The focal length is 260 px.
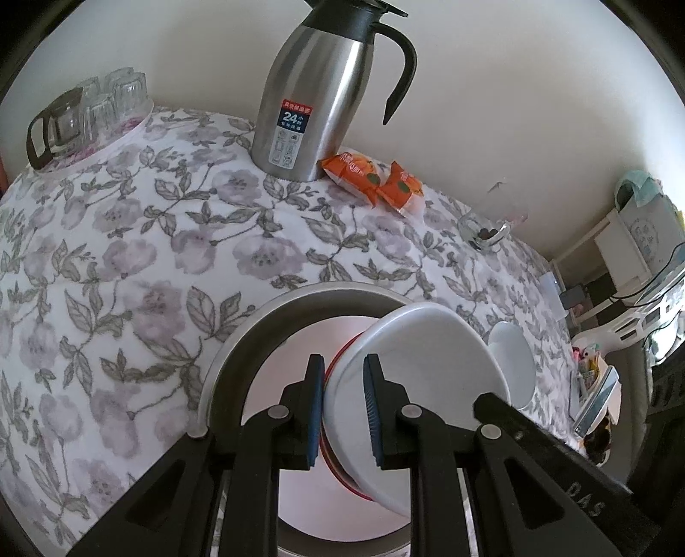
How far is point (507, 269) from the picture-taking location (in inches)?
17.45

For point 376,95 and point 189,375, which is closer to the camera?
point 189,375

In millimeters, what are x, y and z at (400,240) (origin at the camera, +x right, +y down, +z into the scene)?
(80, -74, 346)

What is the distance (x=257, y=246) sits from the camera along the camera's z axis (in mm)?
270

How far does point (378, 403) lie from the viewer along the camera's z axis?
85mm

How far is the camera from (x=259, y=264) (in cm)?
26.1

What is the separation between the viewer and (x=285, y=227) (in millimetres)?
293

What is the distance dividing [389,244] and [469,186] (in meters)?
0.31

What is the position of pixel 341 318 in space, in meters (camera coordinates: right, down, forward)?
(0.000, 0.018, 0.197)

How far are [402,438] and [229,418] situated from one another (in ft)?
0.39

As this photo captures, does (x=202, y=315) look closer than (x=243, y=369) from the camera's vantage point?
No

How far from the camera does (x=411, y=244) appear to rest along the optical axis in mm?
354

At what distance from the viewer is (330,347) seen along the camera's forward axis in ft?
0.61

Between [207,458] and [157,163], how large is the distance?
38.4cm

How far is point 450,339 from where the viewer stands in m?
0.15

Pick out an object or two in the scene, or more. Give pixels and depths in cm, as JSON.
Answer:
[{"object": "round steel basin", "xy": [246, 357], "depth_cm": 16.2}, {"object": "white ceramic bowl", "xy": [428, 364], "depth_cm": 16.3}, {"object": "floral tablecloth", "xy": [129, 257], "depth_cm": 20.6}]

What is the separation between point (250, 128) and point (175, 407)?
424 millimetres

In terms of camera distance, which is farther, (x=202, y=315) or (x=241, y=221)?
(x=241, y=221)
